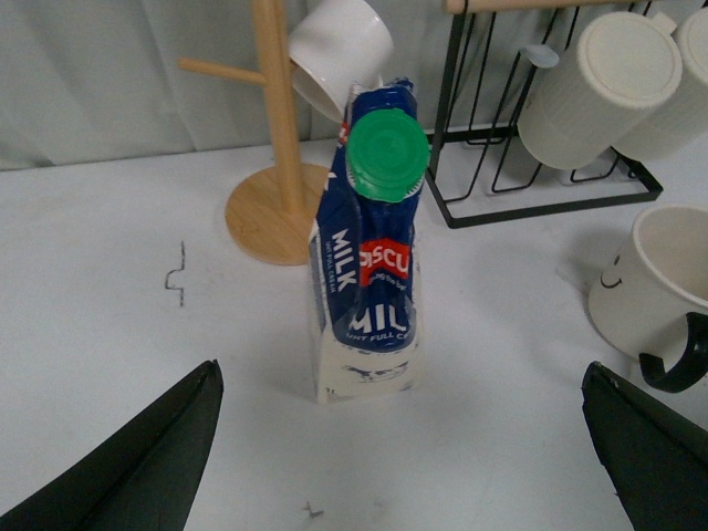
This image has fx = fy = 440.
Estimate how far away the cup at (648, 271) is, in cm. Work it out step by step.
True span ~ 12.0 cm
Opposite edges: (648, 209), (648, 383)
Apparent span = 383 - 209 = 174 px
Depth = focal length * true span / apparent span = 440 * 12.0 / 174 = 30.3 cm
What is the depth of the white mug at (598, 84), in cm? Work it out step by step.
True span ~ 7.1 cm
Opposite edges: (566, 52), (637, 123)
Apparent span = sqrt((637 - 566)**2 + (123 - 52)**2) = 100 px
Depth = focal length * true span / apparent span = 440 * 7.1 / 100 = 31.2 cm
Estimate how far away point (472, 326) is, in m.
0.349
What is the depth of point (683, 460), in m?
0.073
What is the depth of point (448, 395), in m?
0.314
